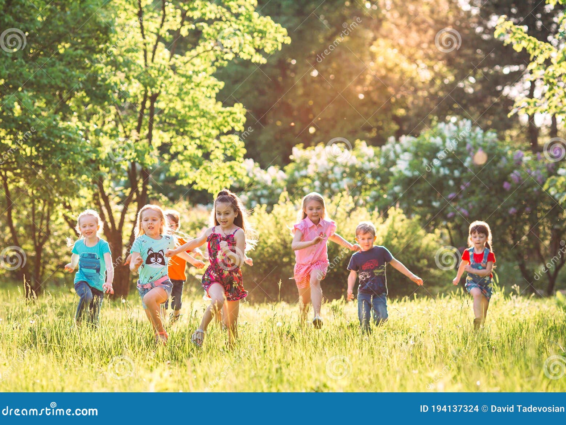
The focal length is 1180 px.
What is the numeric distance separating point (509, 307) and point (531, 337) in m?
5.83

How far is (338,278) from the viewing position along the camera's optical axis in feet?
70.1

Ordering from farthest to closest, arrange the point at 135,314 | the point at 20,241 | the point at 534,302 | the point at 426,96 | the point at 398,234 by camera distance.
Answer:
1. the point at 426,96
2. the point at 20,241
3. the point at 398,234
4. the point at 534,302
5. the point at 135,314

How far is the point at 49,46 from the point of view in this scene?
19.7 m

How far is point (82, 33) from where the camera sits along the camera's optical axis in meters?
19.5

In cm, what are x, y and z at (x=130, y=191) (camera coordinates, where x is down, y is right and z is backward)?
(-41, -299, -2311)

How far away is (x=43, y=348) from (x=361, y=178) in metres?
23.0

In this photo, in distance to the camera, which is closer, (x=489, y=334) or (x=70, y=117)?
(x=489, y=334)

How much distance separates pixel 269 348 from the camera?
10.1 metres

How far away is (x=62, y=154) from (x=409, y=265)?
7.79 m

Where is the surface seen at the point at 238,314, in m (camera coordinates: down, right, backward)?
(1.01, -0.44, -11.77)

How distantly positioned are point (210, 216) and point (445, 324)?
2758 millimetres

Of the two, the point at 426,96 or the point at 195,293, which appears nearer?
the point at 195,293

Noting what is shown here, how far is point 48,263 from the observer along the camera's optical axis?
30057mm

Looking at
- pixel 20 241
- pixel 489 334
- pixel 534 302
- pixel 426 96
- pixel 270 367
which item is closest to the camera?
pixel 270 367

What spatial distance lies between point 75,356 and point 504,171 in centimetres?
2016

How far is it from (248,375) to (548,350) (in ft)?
10.1

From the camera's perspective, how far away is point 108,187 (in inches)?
898

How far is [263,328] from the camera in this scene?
39.0ft

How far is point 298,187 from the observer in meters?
32.6

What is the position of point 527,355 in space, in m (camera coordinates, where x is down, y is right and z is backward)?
(1.15, 1.97, -9.49)

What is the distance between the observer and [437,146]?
30.8 meters

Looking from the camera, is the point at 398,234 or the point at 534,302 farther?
the point at 398,234
